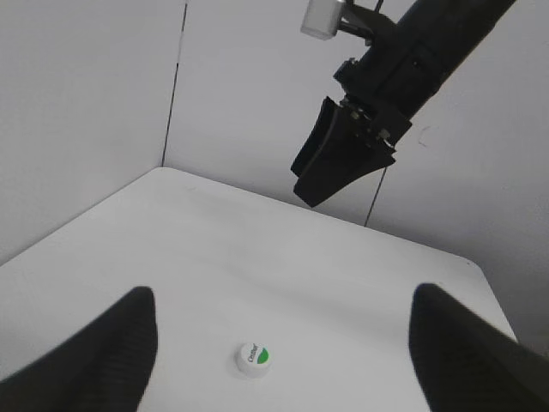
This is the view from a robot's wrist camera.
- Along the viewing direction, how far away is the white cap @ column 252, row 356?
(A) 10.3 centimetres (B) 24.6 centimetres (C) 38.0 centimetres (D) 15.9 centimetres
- (C)
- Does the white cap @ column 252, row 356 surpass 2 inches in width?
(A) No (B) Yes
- (A)
